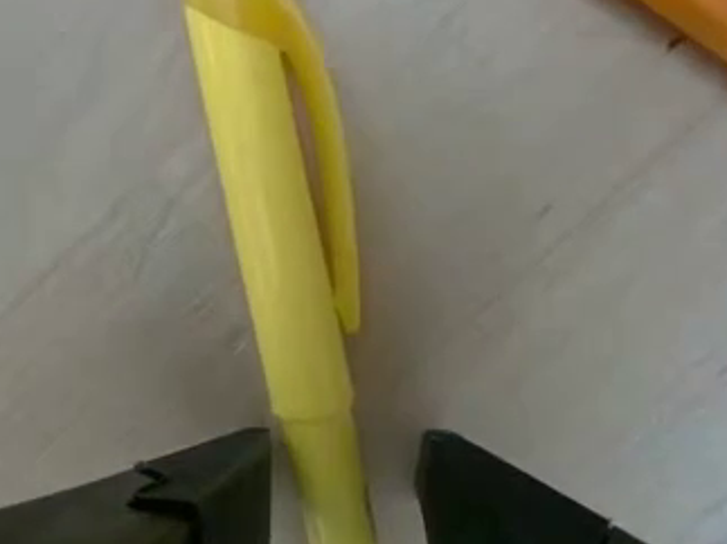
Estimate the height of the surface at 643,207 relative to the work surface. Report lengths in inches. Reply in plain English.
Relative to the work surface, the height of the surface at 643,207 is 0.0 inches.
